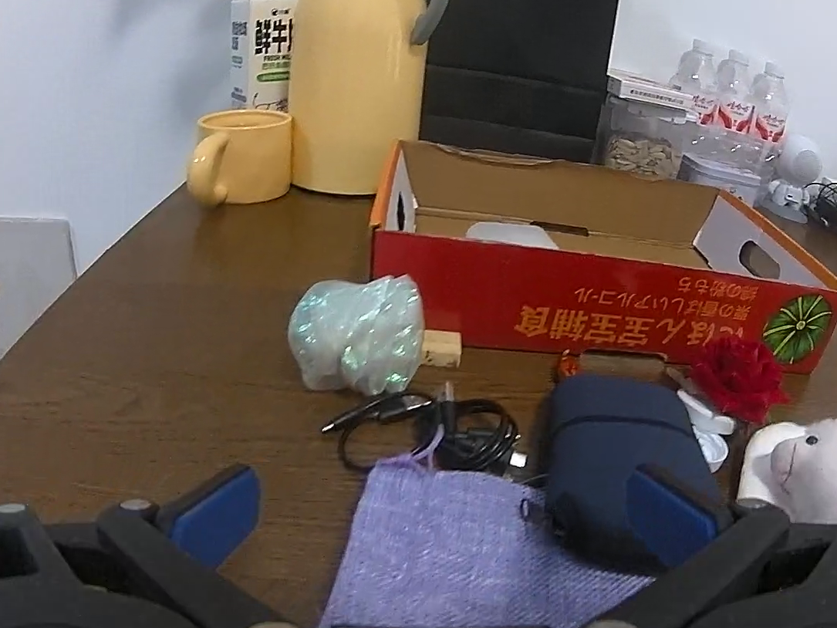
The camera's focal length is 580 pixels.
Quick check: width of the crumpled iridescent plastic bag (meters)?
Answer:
About 0.067 m.
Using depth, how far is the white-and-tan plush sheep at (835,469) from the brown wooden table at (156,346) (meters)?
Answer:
Straight line: 0.366 m.
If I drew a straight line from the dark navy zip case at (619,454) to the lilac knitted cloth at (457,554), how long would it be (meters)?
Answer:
Best guess: 0.074 m.
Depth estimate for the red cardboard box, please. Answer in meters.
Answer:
The depth is 0.331 m.
